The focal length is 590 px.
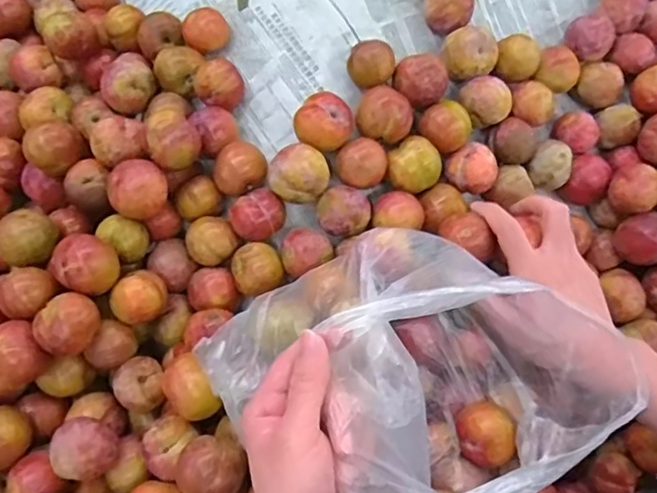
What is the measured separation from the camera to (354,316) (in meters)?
0.352

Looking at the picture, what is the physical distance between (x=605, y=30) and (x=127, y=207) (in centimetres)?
44.8

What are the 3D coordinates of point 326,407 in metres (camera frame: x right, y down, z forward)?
(-0.001, 0.093, 0.338)

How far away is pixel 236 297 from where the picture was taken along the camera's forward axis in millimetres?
487

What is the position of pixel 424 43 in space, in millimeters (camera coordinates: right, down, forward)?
(88, -186, 544)

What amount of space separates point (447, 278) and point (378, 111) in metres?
0.153

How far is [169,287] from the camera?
1.617 ft

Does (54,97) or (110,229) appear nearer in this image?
(110,229)

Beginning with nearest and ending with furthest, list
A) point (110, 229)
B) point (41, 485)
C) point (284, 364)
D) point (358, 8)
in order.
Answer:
point (284, 364)
point (41, 485)
point (110, 229)
point (358, 8)

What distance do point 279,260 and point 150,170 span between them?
12.5 cm

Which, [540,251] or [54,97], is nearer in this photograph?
[540,251]

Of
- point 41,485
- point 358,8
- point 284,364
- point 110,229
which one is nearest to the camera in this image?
point 284,364

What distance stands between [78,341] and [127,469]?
4.10 inches

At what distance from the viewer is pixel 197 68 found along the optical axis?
530 millimetres

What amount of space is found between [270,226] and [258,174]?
5.0 cm

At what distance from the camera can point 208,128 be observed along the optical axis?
1.661 ft

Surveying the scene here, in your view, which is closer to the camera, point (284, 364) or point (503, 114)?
point (284, 364)

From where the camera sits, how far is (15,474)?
1.383ft

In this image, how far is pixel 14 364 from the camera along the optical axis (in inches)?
17.03

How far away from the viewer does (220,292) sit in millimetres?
484

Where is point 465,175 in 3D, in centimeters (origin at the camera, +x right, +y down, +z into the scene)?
(11.9, -6.2, 51.2)

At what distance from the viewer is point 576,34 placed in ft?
1.797
